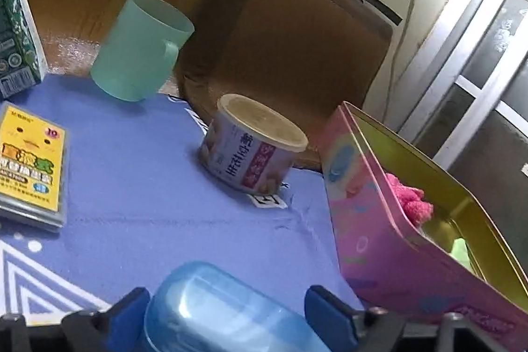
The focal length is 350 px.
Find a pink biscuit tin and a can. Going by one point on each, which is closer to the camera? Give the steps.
Pink biscuit tin: at (387, 265), depth: about 23.0 cm
Can: at (251, 153), depth: about 26.8 cm
Depths: 23.0 < 26.8
Answer: pink biscuit tin
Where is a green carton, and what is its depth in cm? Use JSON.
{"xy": [2, 22], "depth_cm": 19.8}
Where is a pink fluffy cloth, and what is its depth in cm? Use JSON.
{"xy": [414, 202], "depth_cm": 26.3}
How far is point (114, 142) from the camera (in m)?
0.257
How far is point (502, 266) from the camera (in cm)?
38.2
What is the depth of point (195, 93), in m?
0.418
